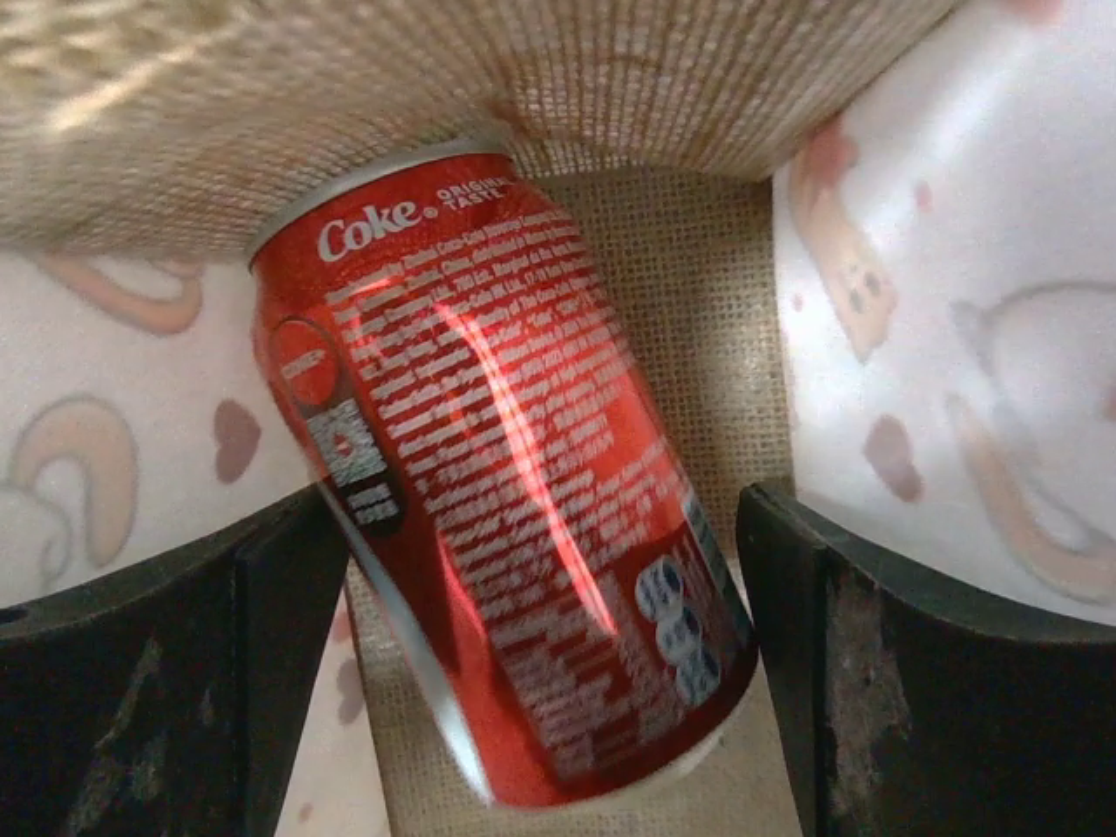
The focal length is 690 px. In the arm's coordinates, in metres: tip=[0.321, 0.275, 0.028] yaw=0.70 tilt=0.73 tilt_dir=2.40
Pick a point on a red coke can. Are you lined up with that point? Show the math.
Red coke can: pixel (506, 506)
Where the gripper would land if it went straight down: (556, 491)
Error right in the picture: about -0.001 m
Error up in the picture: about 0.009 m, after correcting for the viewing angle (in raw pixels, the point is below the landing spot)
Picture right, in the arm's axes = (cos(yaw), sin(yaw)) = (cos(0.70), sin(0.70)) = (0.765, 0.644)
Picture up, in the arm's axes = (-sin(yaw), cos(yaw)) = (-0.644, 0.765)
Move = error right * picture right + error up * picture up = -0.001 * (0.765, 0.644) + 0.009 * (-0.644, 0.765) = (-0.007, 0.006) m
Goal = tip + move = (0.321, 0.275) + (-0.007, 0.006) = (0.314, 0.281) m
Distance to move = sqrt((-0.007)^2 + 0.006^2) = 0.009 m
Lined up (within 0.02 m)? 0.009 < 0.02, so yes
